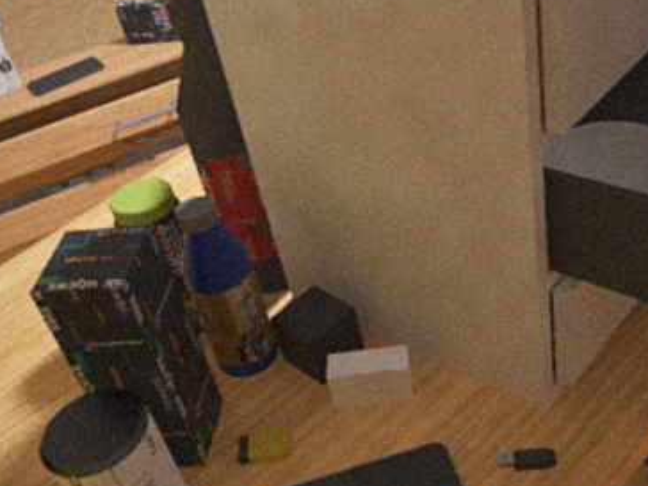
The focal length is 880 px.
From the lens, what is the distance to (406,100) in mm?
559

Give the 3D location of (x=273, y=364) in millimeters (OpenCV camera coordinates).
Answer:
(-43, 103, 751)

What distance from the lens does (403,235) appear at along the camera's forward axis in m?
0.644

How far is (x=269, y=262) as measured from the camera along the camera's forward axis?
802 millimetres

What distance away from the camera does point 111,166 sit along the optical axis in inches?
81.33

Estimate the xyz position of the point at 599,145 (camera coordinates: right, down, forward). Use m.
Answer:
(0.207, -0.074, 0.663)

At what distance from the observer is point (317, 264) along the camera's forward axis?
747 mm

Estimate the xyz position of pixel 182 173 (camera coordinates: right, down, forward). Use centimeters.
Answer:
(-16.2, -7.9, 102.6)

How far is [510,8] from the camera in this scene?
0.467 meters

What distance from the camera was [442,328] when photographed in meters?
0.679

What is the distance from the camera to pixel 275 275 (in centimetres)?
81.2

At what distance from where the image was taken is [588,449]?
2.027ft
